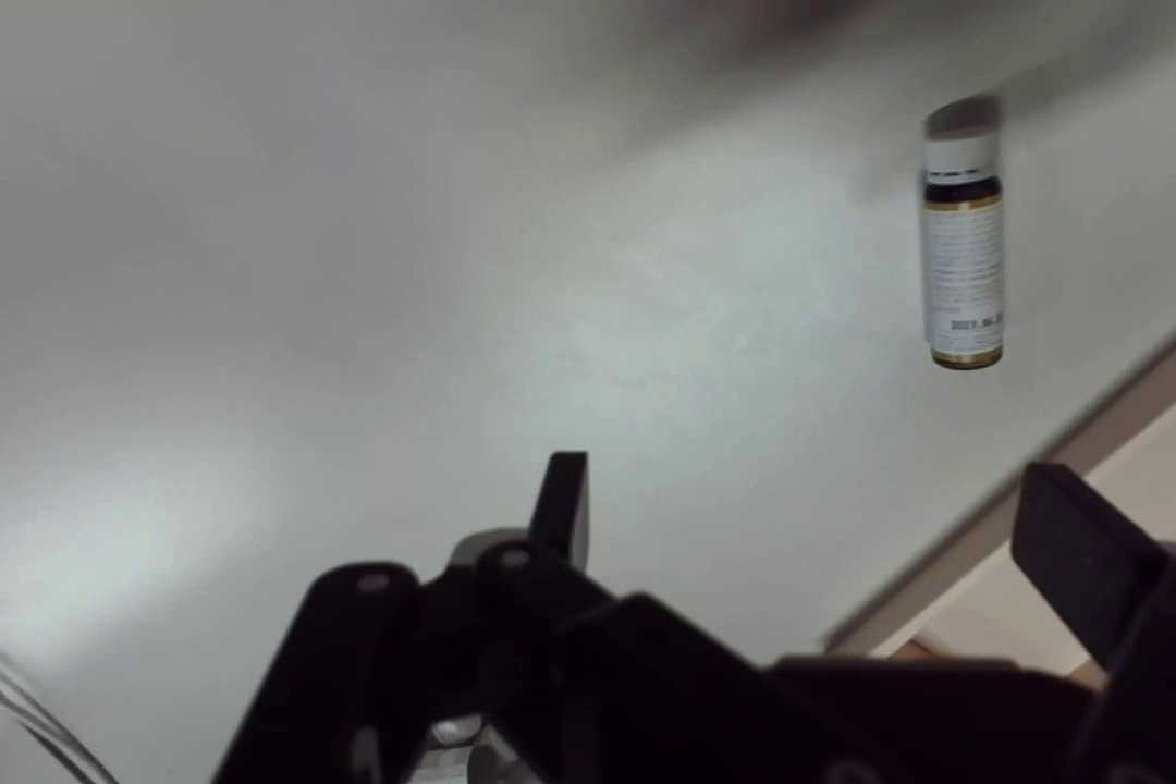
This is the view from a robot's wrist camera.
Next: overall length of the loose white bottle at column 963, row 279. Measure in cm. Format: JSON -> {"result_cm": 9.0}
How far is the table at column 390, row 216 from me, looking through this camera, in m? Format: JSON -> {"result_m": 0.302}
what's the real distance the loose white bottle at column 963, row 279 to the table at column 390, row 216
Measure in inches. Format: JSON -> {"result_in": 8.2}
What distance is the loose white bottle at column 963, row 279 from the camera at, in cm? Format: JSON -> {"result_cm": 27.1}
